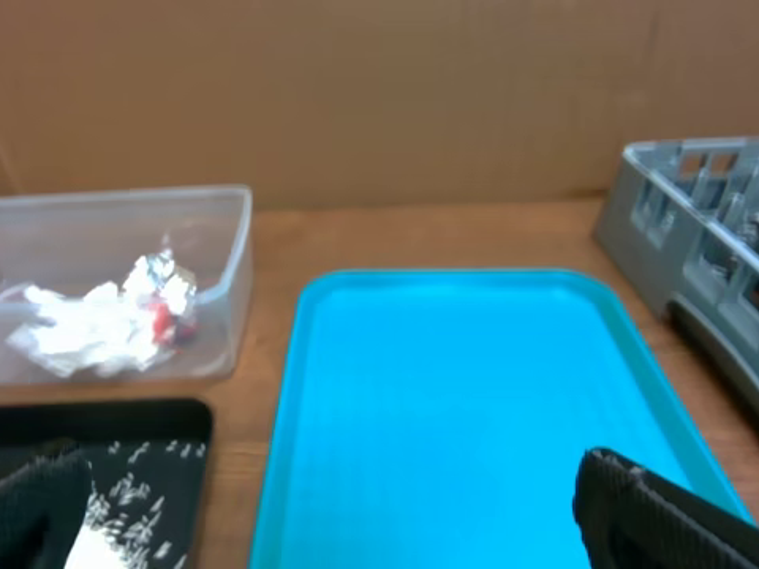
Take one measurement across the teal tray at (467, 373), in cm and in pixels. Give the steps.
Actual span ≈ 30.3 cm
Edges: (277, 419), (688, 419)
Span in pixels = 688 − 277 = 411 px
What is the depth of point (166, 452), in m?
0.386
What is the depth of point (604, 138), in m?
0.636
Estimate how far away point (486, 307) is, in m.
0.504
